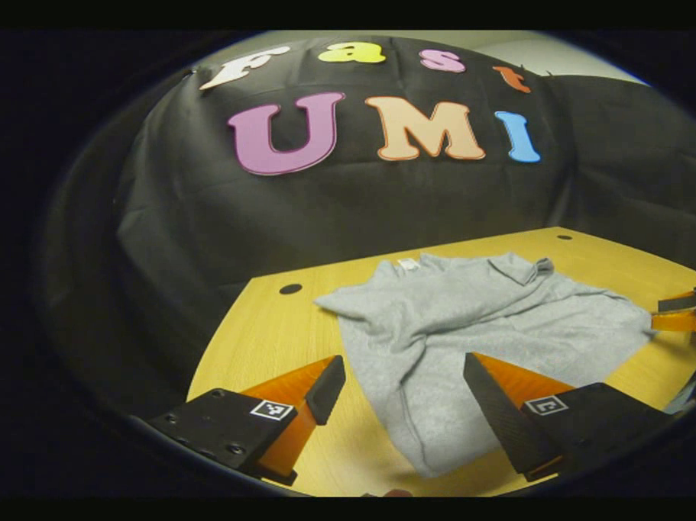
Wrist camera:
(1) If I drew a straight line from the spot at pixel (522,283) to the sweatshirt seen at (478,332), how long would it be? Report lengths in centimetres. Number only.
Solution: 17.2
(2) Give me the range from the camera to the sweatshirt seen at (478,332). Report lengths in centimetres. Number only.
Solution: 29.1
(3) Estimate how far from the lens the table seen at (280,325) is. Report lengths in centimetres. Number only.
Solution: 43.1
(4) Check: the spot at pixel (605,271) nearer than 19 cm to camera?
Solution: no
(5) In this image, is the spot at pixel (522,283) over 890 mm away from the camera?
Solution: no
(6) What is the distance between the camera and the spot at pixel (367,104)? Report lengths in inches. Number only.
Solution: 21.3
